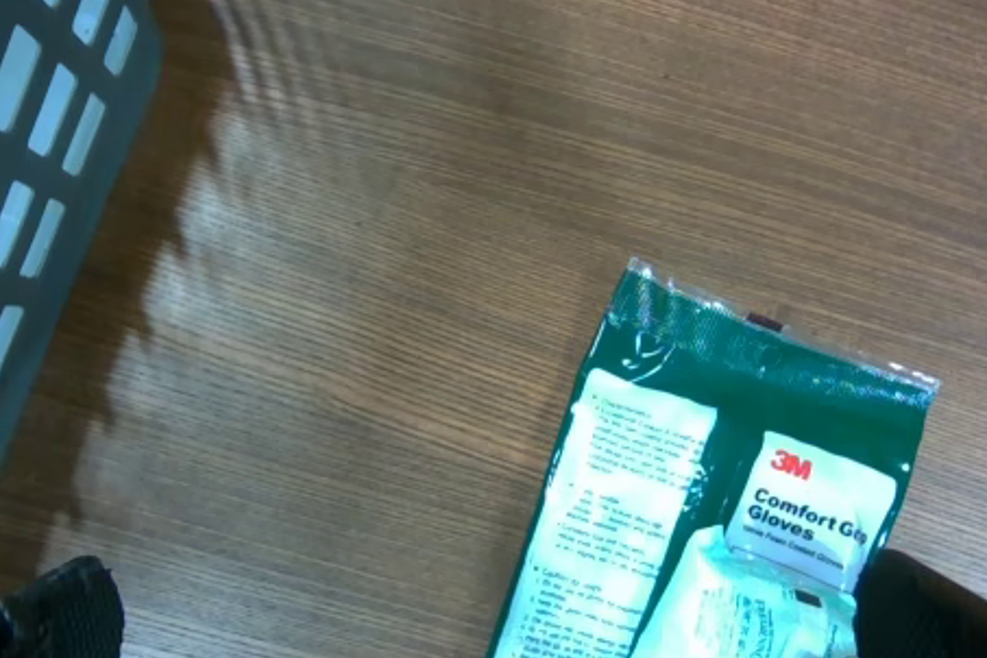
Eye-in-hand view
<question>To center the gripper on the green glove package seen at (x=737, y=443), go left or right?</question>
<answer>Right</answer>
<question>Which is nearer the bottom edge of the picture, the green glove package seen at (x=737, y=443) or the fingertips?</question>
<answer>The fingertips</answer>
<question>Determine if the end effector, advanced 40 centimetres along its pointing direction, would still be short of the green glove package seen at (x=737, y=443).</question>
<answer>No</answer>
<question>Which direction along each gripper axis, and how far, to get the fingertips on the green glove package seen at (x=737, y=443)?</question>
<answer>Right 9.5 centimetres, down 8.1 centimetres and forward 15.8 centimetres</answer>
